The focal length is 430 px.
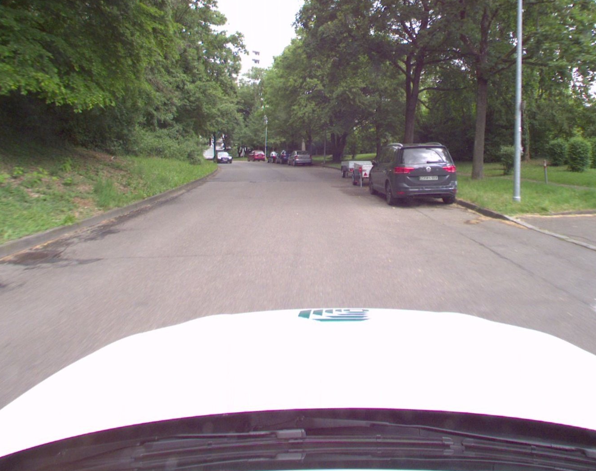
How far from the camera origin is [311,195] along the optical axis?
14.0 metres

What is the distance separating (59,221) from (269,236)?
405cm

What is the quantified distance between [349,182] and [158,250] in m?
13.2

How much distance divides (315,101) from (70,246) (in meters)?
30.6

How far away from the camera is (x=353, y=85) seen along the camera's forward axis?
29.5 meters

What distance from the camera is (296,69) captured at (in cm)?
3807

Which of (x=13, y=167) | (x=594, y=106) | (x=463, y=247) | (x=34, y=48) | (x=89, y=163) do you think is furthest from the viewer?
(x=594, y=106)

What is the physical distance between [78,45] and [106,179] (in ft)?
13.3

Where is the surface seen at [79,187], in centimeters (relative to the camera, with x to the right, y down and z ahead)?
(-572, -131, 1186)

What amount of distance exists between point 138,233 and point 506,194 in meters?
8.67

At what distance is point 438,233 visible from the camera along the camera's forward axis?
7.65 m

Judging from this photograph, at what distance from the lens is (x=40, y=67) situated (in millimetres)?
9547

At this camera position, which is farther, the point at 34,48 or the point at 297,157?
the point at 297,157

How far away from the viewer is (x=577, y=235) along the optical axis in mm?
6818

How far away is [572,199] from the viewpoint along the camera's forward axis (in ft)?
32.4

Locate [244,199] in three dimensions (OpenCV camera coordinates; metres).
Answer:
(-1.64, -1.14, 13.69)

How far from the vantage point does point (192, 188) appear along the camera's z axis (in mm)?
17686

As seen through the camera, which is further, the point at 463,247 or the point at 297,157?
the point at 297,157

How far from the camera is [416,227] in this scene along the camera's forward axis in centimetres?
834

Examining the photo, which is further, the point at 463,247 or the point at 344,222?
the point at 344,222

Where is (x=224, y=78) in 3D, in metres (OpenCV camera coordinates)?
(-6.04, -12.62, 34.47)

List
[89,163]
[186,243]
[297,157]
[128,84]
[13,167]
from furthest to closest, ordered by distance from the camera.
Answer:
1. [297,157]
2. [89,163]
3. [128,84]
4. [13,167]
5. [186,243]

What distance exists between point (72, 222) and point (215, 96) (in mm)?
24054
